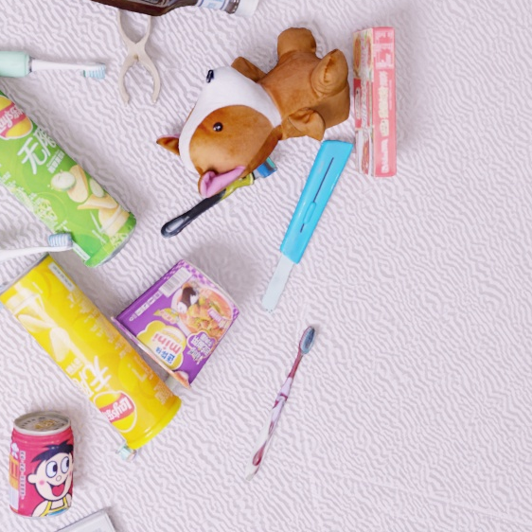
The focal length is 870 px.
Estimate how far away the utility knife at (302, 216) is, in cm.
94.6
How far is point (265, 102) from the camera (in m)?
0.807
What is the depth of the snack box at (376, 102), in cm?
91.1
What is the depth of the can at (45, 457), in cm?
91.0
